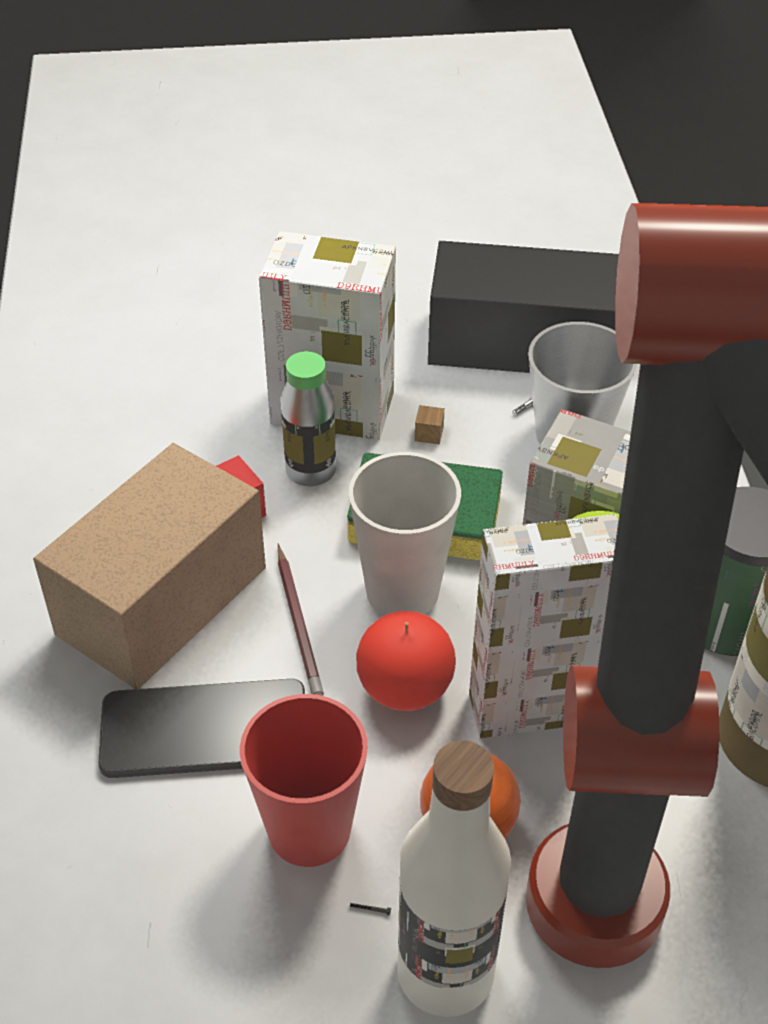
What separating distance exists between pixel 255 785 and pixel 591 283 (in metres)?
0.571

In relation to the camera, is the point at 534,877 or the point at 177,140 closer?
the point at 534,877

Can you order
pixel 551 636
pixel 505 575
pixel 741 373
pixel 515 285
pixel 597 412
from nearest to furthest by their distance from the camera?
pixel 741 373
pixel 505 575
pixel 551 636
pixel 597 412
pixel 515 285

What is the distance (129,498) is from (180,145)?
0.605m

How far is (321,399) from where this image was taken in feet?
3.486

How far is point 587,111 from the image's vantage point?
1.510 m

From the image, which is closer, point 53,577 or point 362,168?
point 53,577

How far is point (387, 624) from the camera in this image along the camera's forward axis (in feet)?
3.109

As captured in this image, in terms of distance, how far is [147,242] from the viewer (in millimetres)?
1345

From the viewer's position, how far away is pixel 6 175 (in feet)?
9.441

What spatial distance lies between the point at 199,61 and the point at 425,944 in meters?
1.139

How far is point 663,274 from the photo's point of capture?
54.5cm

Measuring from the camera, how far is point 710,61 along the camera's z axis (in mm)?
3205

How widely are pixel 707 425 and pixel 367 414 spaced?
1.883 ft

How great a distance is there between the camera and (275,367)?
3.679 feet

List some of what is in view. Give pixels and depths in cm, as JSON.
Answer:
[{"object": "bottle", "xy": [308, 421], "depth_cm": 106.9}, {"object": "phone", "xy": [181, 726], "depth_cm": 95.4}]

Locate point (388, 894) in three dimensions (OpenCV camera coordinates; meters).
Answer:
(0.003, 0.245, 0.878)

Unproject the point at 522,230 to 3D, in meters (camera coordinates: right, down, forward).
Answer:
(0.137, -0.279, 1.361)
